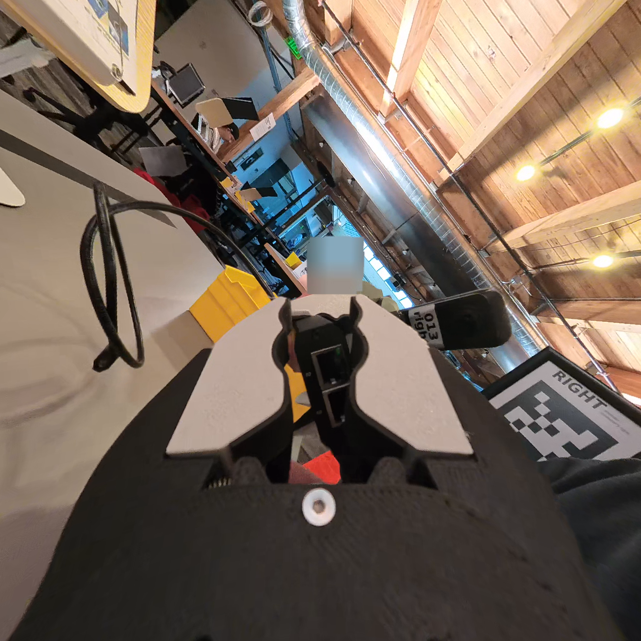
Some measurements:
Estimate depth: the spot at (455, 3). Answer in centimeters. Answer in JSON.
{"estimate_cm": 247.9}

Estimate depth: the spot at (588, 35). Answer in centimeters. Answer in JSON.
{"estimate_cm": 173.6}

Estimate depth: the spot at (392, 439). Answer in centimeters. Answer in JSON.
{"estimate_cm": 6.4}

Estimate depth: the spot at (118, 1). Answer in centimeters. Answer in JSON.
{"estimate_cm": 28.6}

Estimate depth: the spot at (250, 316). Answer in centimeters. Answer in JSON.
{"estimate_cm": 10.9}

